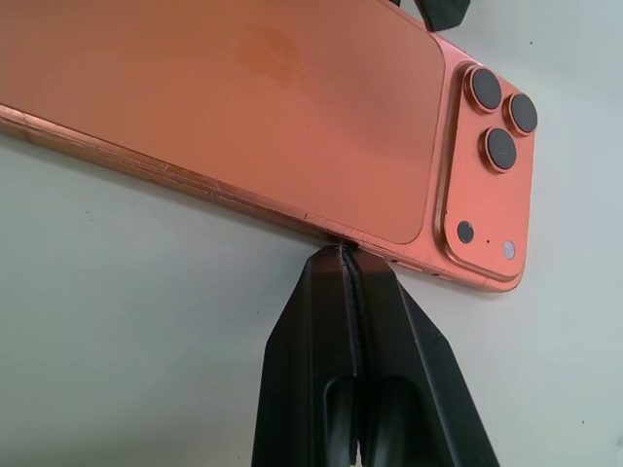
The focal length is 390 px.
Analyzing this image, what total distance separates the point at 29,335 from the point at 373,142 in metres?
0.09

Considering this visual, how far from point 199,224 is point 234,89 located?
3.2cm

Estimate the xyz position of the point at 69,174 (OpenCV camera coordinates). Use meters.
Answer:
(-0.049, -0.012, 0.079)

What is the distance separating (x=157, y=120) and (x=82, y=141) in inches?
0.58

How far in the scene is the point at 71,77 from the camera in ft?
0.24

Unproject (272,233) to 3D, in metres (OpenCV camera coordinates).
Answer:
(-0.009, 0.000, 0.096)

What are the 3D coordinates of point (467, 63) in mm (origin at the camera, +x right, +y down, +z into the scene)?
(52, -55, 124)

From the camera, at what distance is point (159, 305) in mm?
86

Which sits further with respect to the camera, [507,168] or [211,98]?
[507,168]

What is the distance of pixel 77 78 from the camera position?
0.07 metres

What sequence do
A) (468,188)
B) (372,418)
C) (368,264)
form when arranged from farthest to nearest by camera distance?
(468,188), (368,264), (372,418)

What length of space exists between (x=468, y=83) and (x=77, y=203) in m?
0.11

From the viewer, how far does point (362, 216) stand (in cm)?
9.8

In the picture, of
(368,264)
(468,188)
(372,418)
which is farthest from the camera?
(468,188)

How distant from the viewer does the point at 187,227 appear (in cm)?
8.8

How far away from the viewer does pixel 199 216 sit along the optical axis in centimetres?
9.0

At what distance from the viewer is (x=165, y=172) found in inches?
3.13

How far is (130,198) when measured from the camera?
0.273 ft

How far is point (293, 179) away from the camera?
0.296 ft

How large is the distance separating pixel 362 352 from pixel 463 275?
0.215ft

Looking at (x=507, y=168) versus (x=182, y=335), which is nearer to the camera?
(x=182, y=335)

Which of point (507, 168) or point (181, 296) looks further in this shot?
point (507, 168)

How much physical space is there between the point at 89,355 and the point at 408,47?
4.59 inches
